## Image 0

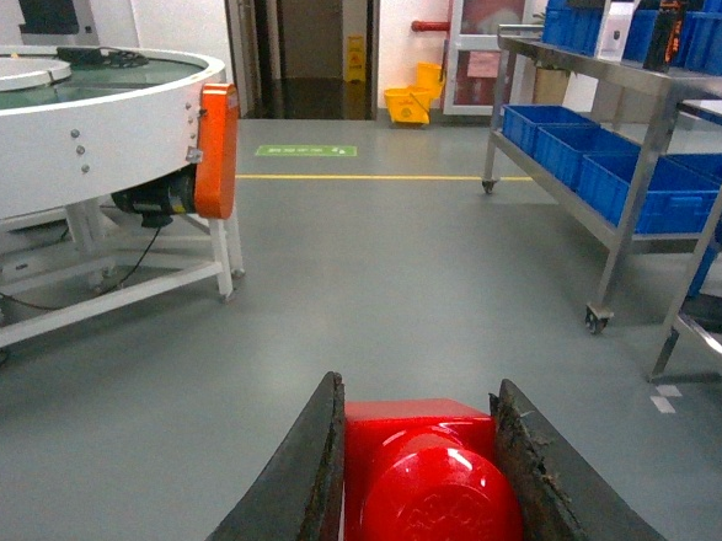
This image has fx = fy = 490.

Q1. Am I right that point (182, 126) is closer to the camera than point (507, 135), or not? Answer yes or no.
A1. Yes

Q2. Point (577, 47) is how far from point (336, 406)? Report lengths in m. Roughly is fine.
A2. 2.6

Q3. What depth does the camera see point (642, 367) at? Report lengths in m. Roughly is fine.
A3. 1.7

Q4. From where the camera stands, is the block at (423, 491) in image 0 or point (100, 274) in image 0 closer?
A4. block at (423, 491) in image 0

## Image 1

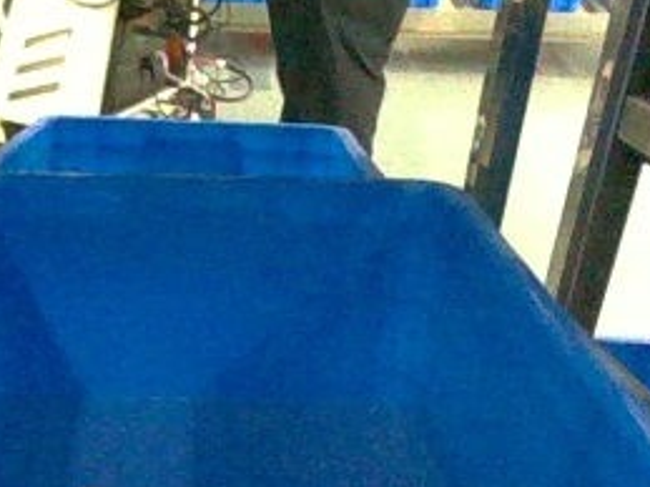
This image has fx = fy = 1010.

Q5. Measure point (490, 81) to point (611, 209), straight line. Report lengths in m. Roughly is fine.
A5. 0.2

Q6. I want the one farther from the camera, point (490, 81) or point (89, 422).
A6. point (490, 81)

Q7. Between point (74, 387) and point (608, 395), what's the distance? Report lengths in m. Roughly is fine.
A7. 0.4

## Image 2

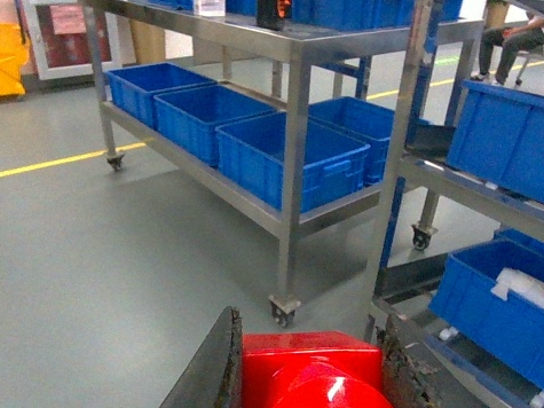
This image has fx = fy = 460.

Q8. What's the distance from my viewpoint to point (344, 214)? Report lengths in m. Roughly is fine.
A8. 1.5

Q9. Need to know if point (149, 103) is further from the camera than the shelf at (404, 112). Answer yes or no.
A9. Yes

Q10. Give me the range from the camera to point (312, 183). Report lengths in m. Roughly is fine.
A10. 1.3

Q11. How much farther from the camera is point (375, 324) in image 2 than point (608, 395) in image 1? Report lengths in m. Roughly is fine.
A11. 0.9

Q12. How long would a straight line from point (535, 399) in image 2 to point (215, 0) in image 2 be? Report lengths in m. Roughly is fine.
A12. 1.4

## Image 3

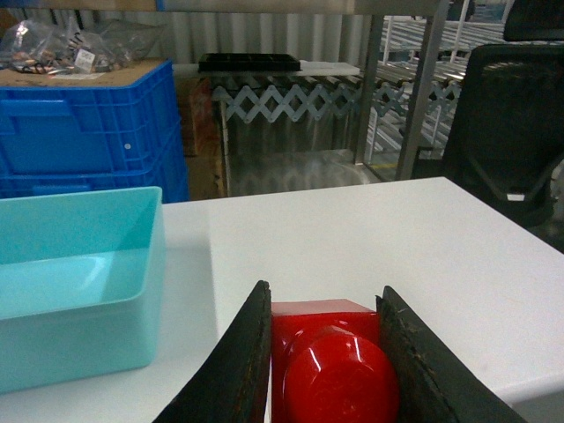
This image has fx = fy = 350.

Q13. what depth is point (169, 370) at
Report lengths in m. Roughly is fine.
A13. 0.4

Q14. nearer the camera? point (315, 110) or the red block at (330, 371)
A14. red block at (330, 371)

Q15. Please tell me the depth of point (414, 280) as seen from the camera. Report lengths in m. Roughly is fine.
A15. 0.5

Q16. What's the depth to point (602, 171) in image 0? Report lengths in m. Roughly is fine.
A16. 1.8

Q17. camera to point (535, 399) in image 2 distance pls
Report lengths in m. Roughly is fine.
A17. 1.0

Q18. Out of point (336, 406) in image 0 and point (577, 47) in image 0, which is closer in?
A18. point (336, 406) in image 0

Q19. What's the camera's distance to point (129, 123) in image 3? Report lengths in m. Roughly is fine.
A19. 0.6

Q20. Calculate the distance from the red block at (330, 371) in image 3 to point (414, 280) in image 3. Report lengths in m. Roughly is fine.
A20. 0.5

